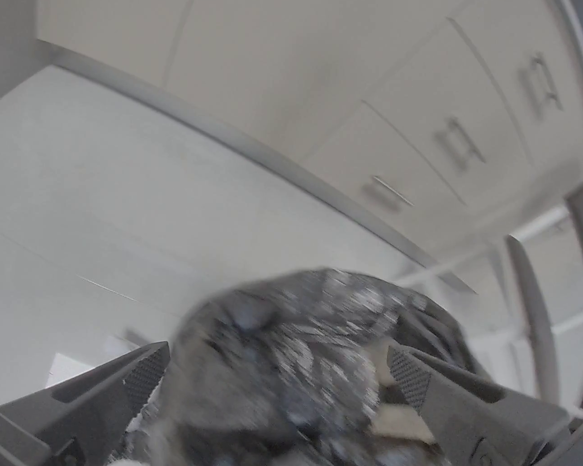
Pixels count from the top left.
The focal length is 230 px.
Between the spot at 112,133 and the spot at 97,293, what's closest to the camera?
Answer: The closer one is the spot at 97,293.
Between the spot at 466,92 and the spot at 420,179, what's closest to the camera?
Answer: The closer one is the spot at 466,92.
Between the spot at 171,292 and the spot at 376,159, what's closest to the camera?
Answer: The closer one is the spot at 171,292.
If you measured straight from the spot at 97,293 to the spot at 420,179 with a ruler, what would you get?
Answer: Best guess: 738 millimeters.
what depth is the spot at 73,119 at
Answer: Close to 364 millimeters.
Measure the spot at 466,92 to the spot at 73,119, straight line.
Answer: Straight line: 831 millimeters.
